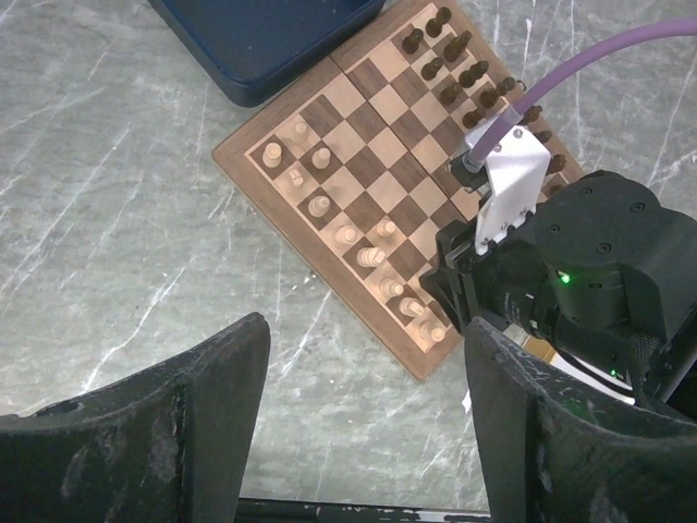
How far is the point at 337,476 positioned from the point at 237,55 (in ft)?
1.311

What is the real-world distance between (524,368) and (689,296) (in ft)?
0.554

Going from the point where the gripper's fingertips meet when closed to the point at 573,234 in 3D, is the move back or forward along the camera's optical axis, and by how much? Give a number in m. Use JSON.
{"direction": "forward", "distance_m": 0.065}

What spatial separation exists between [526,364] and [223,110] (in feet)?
1.357

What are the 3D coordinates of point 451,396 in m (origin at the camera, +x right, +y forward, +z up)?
(0.109, 0.486, -0.141)

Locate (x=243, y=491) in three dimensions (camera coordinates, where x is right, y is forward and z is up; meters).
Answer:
(-0.097, 0.444, -0.215)

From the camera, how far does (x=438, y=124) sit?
461 millimetres

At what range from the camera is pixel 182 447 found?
88 millimetres

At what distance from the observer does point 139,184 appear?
1.415 feet

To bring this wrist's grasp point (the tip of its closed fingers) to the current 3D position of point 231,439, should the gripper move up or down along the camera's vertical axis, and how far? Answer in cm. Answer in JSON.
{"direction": "down", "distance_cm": 2.5}

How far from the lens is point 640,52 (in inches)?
21.43

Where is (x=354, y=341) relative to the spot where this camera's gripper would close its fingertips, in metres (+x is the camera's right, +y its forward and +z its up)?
(0.001, 0.318, -0.061)

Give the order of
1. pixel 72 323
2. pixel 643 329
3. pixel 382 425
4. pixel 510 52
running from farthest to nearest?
pixel 510 52 → pixel 382 425 → pixel 72 323 → pixel 643 329

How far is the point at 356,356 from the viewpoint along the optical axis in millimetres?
467

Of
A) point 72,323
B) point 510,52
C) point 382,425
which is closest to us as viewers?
point 72,323

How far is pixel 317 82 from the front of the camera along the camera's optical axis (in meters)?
0.438

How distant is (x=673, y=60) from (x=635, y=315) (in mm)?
514

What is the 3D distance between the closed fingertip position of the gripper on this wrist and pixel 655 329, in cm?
15.7

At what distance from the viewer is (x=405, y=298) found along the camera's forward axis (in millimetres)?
452

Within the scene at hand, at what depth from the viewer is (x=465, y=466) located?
488 millimetres

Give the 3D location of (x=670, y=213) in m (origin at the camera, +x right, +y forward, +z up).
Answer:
(0.143, 0.197, 0.022)

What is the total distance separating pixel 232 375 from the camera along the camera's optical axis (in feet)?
0.379

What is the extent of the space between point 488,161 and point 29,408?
0.417 meters

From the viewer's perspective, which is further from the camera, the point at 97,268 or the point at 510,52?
the point at 510,52

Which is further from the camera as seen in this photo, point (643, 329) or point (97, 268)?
point (97, 268)

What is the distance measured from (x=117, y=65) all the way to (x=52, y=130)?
0.078m

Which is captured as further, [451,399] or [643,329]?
[451,399]
